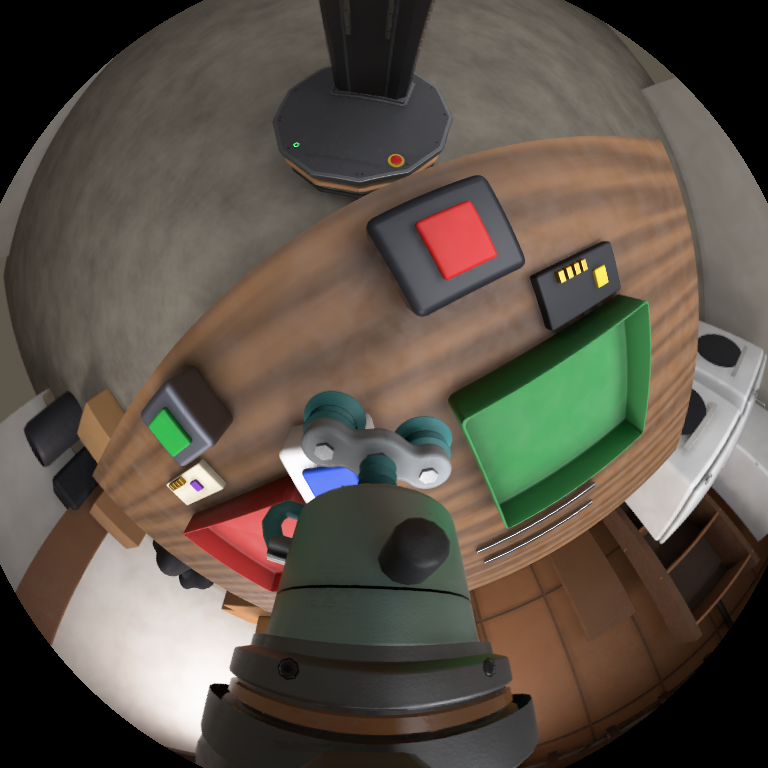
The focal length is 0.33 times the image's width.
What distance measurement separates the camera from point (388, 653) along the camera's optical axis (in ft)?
0.08

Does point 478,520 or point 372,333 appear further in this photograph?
point 478,520

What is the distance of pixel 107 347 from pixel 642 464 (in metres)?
2.42

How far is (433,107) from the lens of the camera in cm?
44.8

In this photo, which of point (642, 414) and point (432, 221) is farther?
point (642, 414)

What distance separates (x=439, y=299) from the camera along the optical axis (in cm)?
16.5

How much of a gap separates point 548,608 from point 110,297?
4.38 metres

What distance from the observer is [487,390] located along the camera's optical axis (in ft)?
0.72

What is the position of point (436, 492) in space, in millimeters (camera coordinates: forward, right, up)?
(310, 69, -142)

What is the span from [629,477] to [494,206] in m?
0.65

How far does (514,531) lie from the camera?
0.37 metres

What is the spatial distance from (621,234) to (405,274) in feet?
1.00

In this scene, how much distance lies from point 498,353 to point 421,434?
159 millimetres

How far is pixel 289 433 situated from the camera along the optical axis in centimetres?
23.9

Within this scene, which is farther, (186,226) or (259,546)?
(186,226)

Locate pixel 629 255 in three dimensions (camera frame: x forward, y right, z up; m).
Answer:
(0.189, 0.317, 0.166)

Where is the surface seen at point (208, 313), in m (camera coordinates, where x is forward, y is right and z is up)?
(0.203, -0.172, 0.069)

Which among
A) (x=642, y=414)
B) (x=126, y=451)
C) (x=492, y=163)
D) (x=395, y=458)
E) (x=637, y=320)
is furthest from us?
(x=126, y=451)

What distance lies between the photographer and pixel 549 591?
1675 millimetres

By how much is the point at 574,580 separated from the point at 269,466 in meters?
2.86

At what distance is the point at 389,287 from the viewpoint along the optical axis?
20.7cm

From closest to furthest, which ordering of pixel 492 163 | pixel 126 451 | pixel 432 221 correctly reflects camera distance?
pixel 432 221, pixel 492 163, pixel 126 451

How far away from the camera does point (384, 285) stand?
20.6cm
